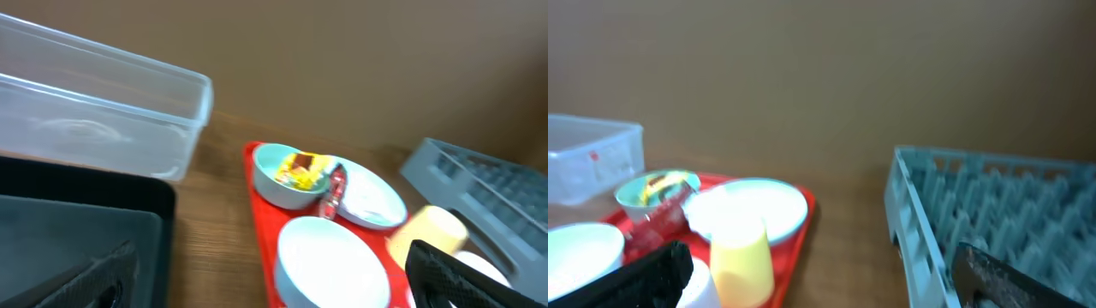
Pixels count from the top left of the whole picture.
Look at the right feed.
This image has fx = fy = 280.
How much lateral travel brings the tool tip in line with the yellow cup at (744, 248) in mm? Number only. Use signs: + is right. -77
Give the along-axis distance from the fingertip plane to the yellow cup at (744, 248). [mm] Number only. 144
